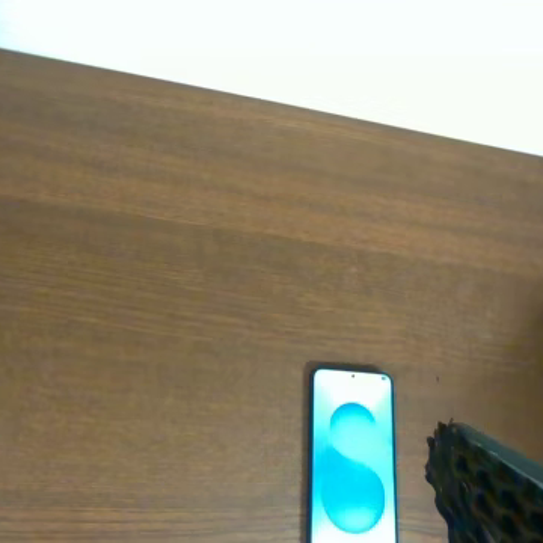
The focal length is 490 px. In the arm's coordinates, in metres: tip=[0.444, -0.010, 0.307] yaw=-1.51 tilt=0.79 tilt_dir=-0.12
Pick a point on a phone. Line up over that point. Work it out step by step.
Phone: pixel (352, 471)
Going straight down, the gripper lands at: (139, 437)
Error right in the image ≈ 0.180 m
Error up in the image ≈ -0.026 m
Image right, in the arm's axes = (cos(yaw), sin(yaw)) = (cos(-1.51), sin(-1.51)) = (0.061, -0.998)
Image up, in the arm's axes = (-sin(yaw), cos(yaw)) = (0.998, 0.061)
Move = error right * image right + error up * image up = 0.180 * (0.061, -0.998) + (-0.026) * (0.998, 0.061) = (-0.015, -0.181) m
Target = tip + move = (0.444, -0.010) + (-0.015, -0.181) = (0.429, -0.191) m
Length of the move = sqrt((-0.015)^2 + (-0.181)^2) = 0.182 m
Lined up before moving (within 0.02 m)? 0.182 >= 0.02, so no
